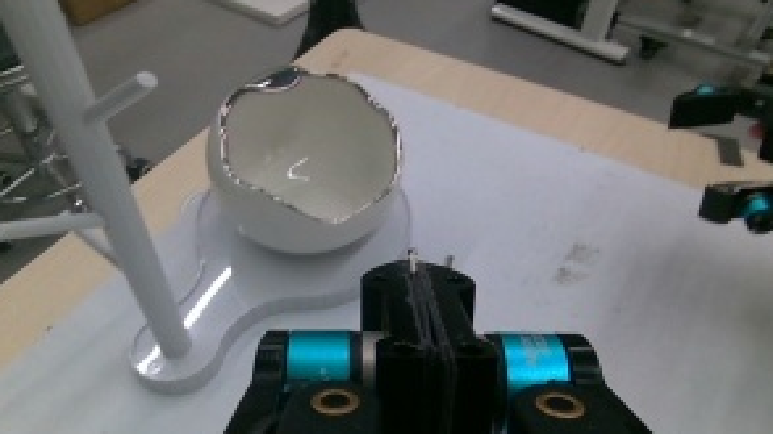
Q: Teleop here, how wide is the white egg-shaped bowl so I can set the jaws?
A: Best guess: 13.3cm.
